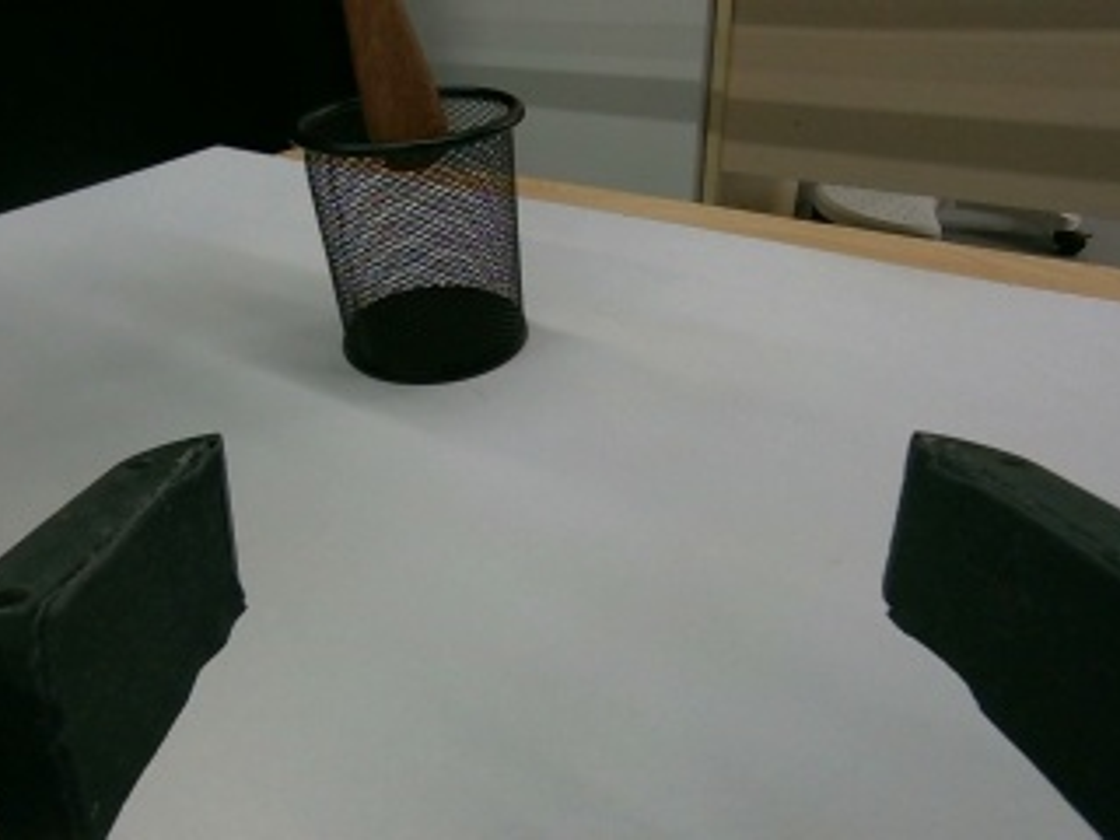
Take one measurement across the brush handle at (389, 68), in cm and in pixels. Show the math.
Real size ≈ 2.9 cm
Edges: (354, 76), (426, 61)
Size in the image = √((426 − 354)² + (76 − 61)²) = 74 px
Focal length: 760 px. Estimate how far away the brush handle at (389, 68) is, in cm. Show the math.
Distance from the camera = focal length × real size ÷ size in the image = 760 × 2.9 ÷ 74 = 29.8 cm
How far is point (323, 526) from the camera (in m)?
0.244
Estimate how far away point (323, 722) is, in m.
0.184
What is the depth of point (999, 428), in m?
0.262
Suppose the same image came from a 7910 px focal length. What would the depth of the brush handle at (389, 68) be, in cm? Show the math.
Distance from the camera = focal length × real size ÷ size in the image = 7910 × 2.9 ÷ 74 = 310.0 cm
